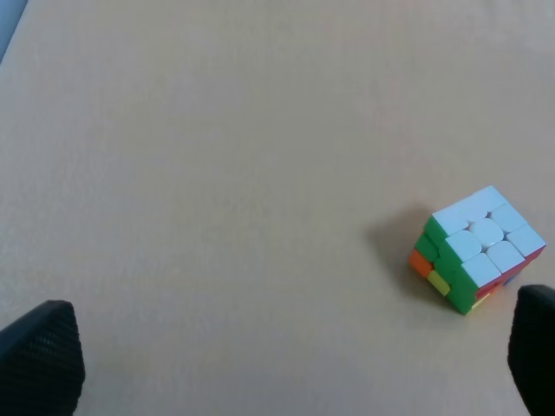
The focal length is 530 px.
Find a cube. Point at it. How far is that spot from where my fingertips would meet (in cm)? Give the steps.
Where the fingertips would meet: pixel (296, 331), depth ≈ 12.0 cm
Cube: pixel (477, 243), depth ≈ 33.7 cm
Ahead = object depth - fingertip depth = 33.7 - 12.0 = 21.7 cm
Right of the fingertips ≈ 12.1 cm
Down from the fingertips ≈ -0.6 cm
Total distance = √(ahead² + right² + down²) = √(21.7² + 12.1² + (-0.6)²) = 24.9 cm
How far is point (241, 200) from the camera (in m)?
0.424
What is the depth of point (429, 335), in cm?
36.7
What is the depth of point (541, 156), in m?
0.449
